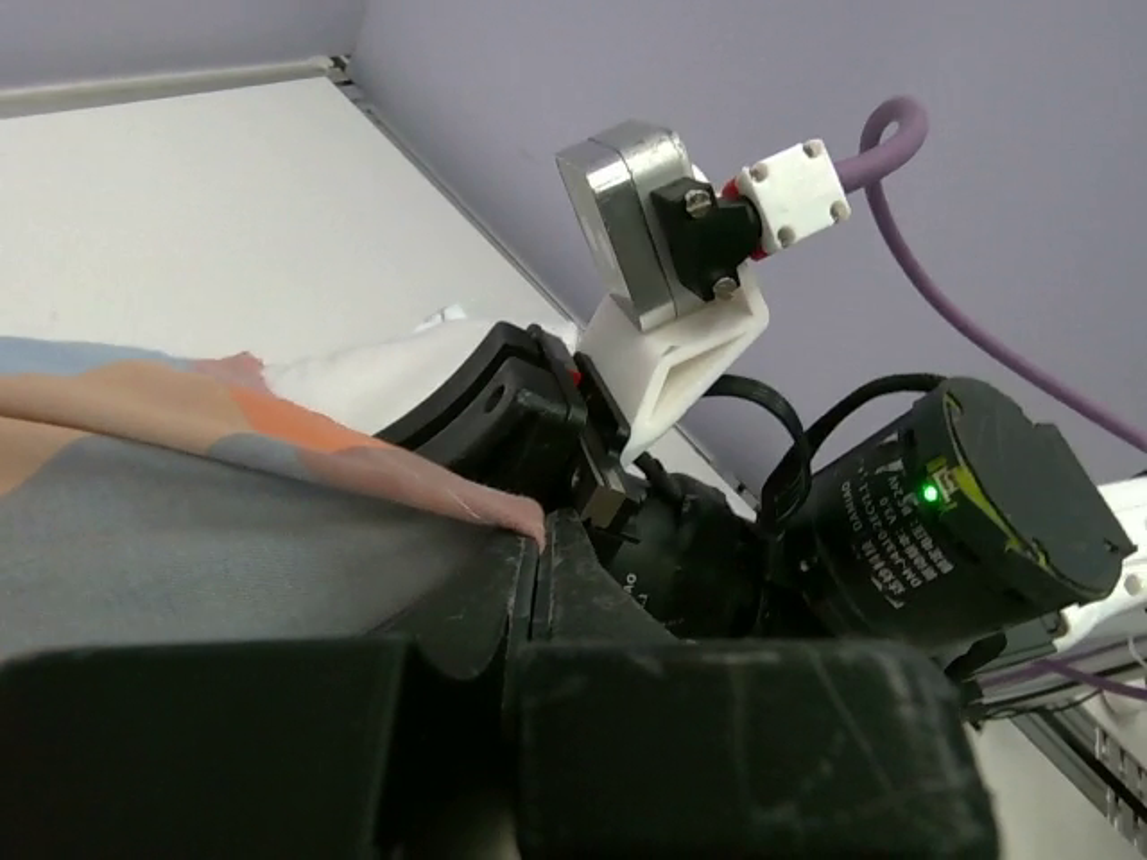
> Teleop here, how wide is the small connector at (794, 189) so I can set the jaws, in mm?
About 19 mm, judging by the image.
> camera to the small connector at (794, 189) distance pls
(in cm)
The small connector at (794, 189) sits about 14.4 cm away.
